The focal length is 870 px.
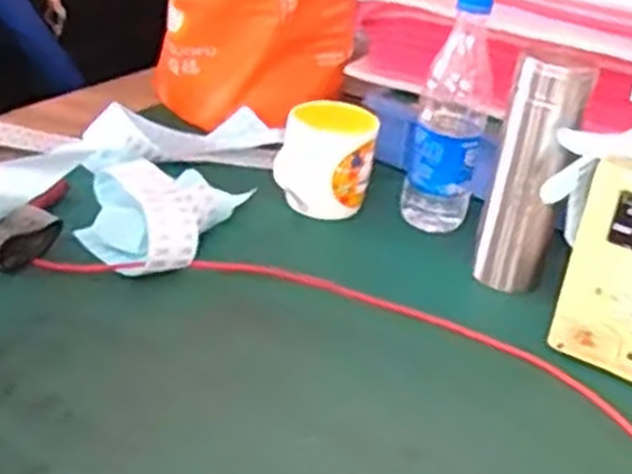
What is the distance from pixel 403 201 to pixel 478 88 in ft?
0.457

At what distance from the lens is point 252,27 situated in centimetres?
87.9

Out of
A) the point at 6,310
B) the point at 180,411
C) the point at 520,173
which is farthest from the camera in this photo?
the point at 520,173

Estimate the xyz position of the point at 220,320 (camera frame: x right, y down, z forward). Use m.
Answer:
(-0.069, 0.061, 0.635)

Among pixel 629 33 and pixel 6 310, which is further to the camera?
pixel 629 33

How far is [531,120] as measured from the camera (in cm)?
68.4

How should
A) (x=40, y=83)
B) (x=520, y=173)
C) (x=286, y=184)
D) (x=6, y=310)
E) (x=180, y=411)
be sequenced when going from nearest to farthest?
(x=180, y=411)
(x=6, y=310)
(x=520, y=173)
(x=286, y=184)
(x=40, y=83)

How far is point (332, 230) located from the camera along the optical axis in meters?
0.805

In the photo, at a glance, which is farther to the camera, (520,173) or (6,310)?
(520,173)

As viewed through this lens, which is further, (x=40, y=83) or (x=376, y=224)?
(x=40, y=83)

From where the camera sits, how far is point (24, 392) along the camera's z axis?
0.561m

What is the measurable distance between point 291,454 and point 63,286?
0.243 meters

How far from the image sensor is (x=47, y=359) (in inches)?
23.28

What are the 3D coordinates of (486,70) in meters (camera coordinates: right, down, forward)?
(0.151, -0.148, 0.758)

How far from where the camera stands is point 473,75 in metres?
0.758

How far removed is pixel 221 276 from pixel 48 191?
180 mm

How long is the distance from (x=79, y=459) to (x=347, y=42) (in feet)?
1.941

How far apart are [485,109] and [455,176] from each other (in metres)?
0.067

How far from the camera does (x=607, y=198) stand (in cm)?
60.2

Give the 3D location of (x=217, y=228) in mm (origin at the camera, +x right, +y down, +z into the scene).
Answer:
(-85, -7, 749)

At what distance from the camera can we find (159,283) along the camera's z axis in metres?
0.684

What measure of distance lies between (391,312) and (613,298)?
0.536 feet

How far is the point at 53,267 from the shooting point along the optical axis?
697mm
